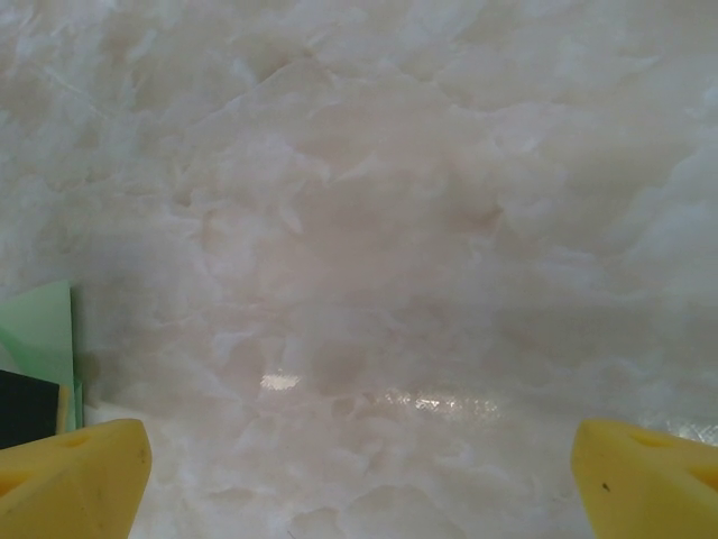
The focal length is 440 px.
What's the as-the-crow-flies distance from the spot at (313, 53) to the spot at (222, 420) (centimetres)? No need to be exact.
approx. 18 centimetres
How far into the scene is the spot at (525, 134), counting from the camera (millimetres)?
approx. 174 millimetres
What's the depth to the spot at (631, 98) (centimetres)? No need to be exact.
approx. 16 centimetres
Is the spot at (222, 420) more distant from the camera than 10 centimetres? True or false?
true
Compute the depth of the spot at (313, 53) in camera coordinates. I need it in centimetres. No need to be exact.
approx. 22 centimetres
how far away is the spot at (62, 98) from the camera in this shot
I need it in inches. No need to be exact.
approx. 11 inches
